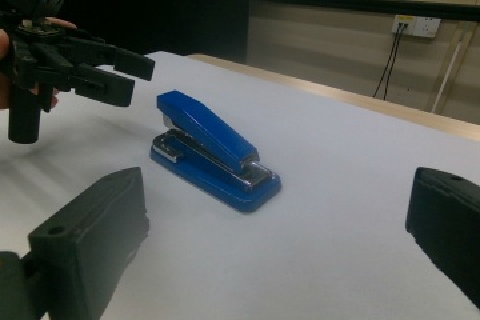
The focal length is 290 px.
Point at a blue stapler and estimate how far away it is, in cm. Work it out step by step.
Pixel: (200, 150)
Edges: (194, 183), (228, 126)
Size in the image = sqrt((228 - 194)**2 + (183 - 126)**2) = 66 px
Physical size ~ 5.7 cm
Distance = focal length * physical size / size in the image = 290 * 5.7 / 66 = 25.0 cm
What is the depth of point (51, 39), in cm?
24.3
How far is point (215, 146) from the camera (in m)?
0.234
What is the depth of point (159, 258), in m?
0.190
